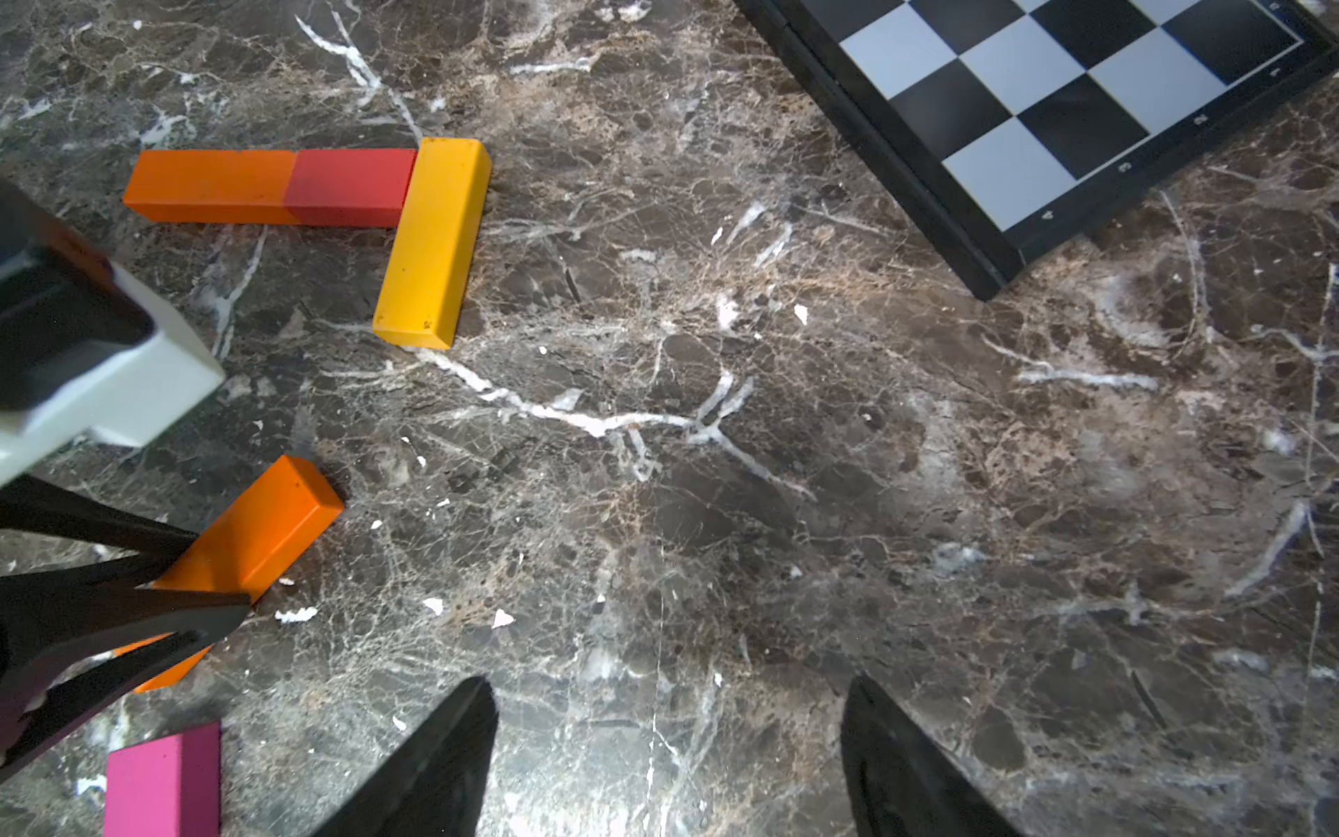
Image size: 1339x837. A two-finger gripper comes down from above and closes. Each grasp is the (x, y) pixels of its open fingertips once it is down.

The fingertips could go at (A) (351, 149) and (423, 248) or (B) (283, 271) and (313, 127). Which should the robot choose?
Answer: B

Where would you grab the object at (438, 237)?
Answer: [[305, 256], [409, 139]]

